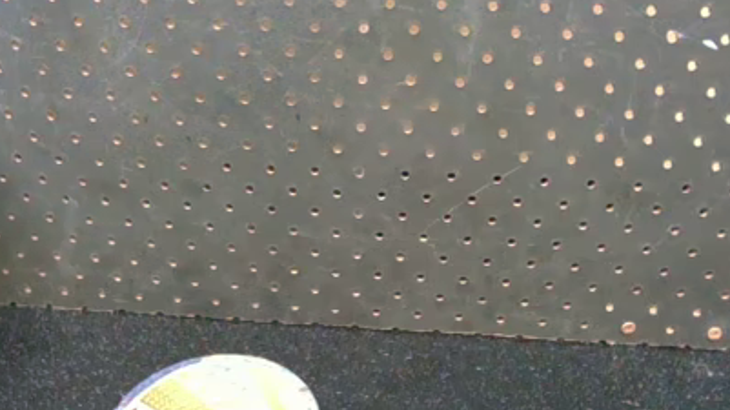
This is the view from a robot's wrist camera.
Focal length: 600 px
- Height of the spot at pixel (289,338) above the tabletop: 0.0 centimeters.
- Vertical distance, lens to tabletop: 23.1 centimeters.
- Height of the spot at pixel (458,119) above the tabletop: 13.6 centimeters.
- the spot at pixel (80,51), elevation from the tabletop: 16.5 centimeters.
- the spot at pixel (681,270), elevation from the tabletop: 5.5 centimeters.
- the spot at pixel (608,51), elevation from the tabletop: 17.3 centimeters.
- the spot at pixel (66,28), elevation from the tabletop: 17.7 centimeters.
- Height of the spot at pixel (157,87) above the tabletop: 14.7 centimeters.
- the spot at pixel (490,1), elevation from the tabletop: 19.5 centimeters.
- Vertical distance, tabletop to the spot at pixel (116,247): 4.6 centimeters.
